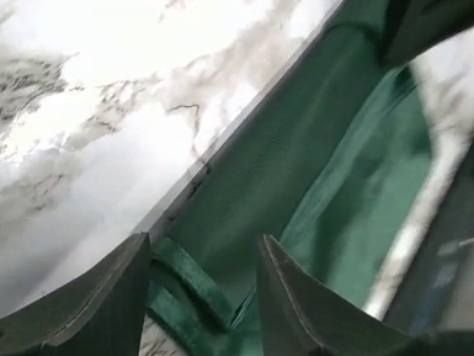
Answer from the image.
> Is the marble seen at <48, 51> located on the left relative to the gripper in this image? True or false?
True.
> In gripper-forward terms, how far away is the marble seen at <48, 51> from the tips in centimetres? Digits only.
4.7
